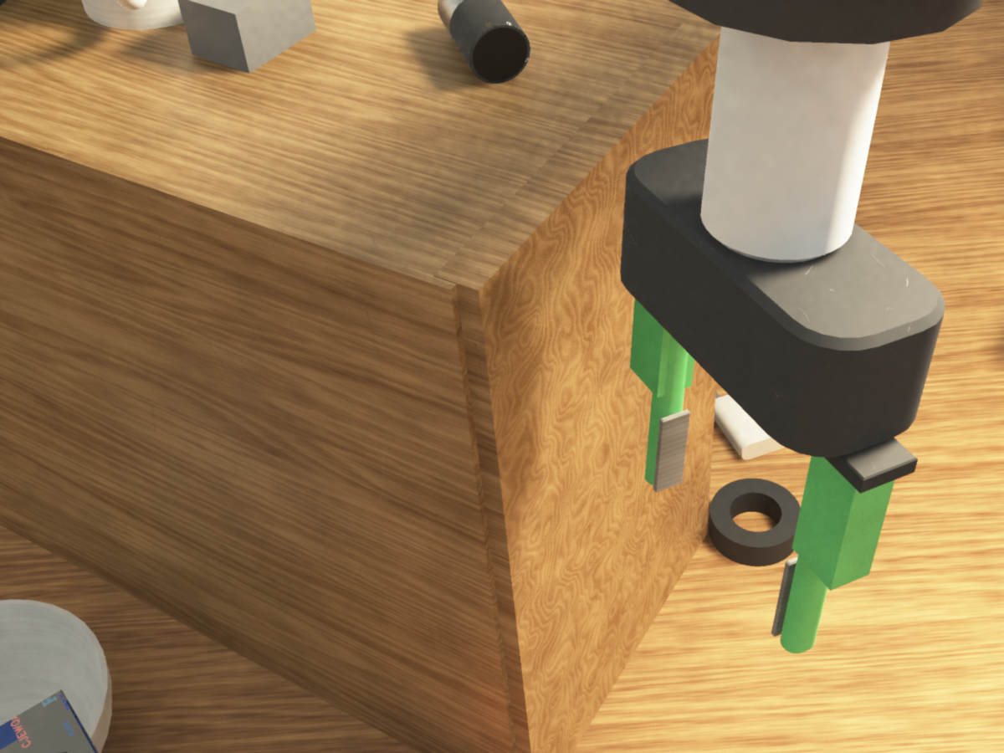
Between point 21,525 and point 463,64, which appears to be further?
point 21,525

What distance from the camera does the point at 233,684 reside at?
2.365 ft

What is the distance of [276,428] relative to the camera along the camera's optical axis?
533 millimetres

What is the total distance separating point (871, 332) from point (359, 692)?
436mm

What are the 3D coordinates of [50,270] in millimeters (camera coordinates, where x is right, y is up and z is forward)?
(-205, 48, 553)

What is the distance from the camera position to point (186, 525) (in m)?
0.65

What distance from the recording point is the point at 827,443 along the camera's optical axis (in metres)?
0.34

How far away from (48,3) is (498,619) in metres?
0.36

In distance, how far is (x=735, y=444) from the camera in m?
0.82

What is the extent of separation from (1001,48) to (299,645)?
0.91m

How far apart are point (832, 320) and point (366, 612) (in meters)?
0.34

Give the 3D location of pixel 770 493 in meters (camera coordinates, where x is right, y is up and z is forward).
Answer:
(0.170, -0.074, 0.772)

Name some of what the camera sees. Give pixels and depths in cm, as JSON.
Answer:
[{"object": "battery", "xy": [486, 38], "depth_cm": 48.7}]

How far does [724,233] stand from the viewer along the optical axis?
34.3 centimetres

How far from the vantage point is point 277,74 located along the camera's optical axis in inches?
20.59

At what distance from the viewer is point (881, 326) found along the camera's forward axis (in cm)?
32.0

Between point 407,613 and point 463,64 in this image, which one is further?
point 407,613

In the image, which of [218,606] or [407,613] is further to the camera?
[218,606]
